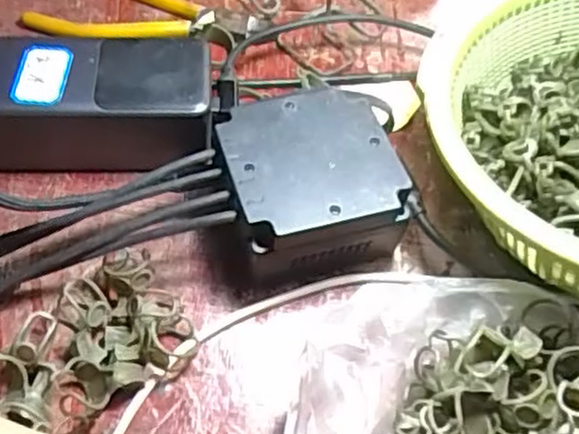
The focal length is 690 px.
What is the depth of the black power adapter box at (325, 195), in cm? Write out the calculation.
Opposite edges: (297, 91), (342, 268)
Real size ≈ 8.9 cm
Apparent size = √((342 - 297)² + (268 - 91)²) = 183 px
Distance from the camera = focal length · real size / apparent size = 690 · 8.9 / 183 = 33.6 cm
